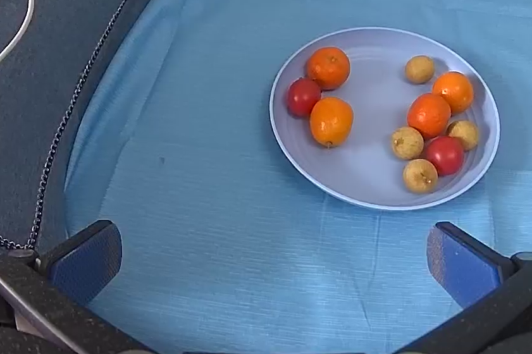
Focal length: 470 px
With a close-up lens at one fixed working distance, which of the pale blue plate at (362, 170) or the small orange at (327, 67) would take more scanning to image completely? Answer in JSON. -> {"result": "the pale blue plate"}
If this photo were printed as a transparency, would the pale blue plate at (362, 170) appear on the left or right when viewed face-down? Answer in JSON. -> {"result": "left"}
